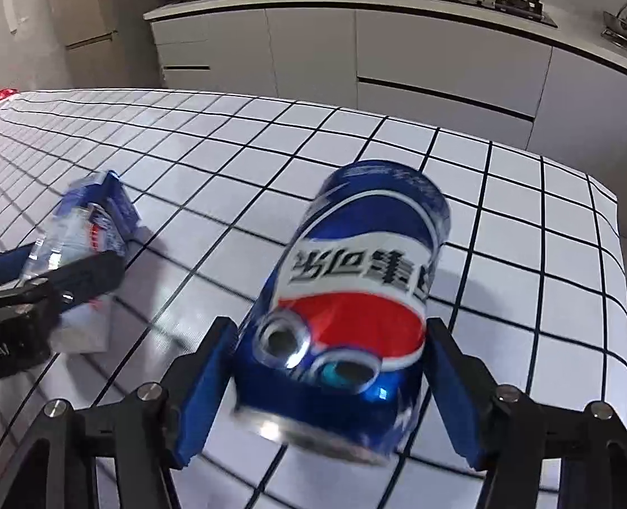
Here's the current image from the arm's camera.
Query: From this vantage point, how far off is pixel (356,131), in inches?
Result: About 10.1in.
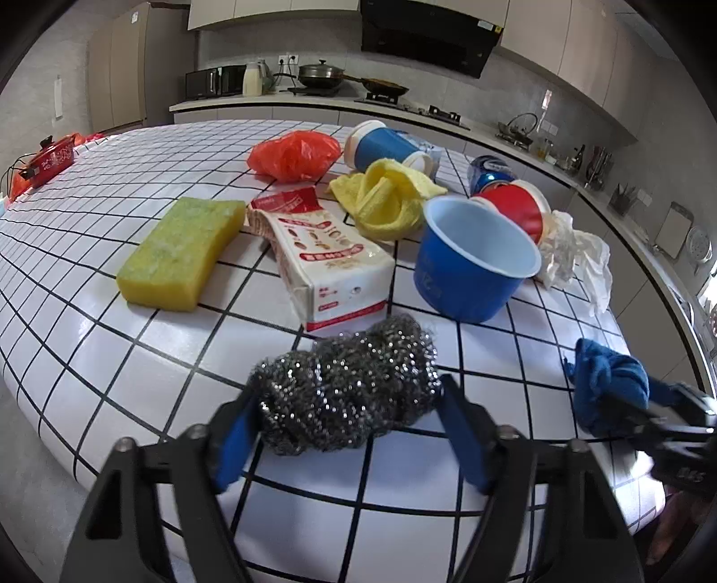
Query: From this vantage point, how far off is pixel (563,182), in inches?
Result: About 48.5in.
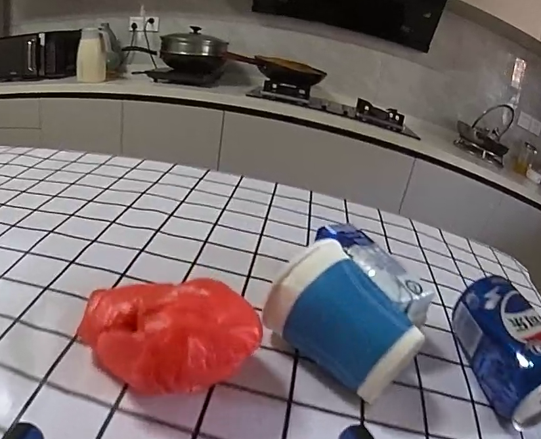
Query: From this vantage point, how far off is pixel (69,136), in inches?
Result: About 62.7in.
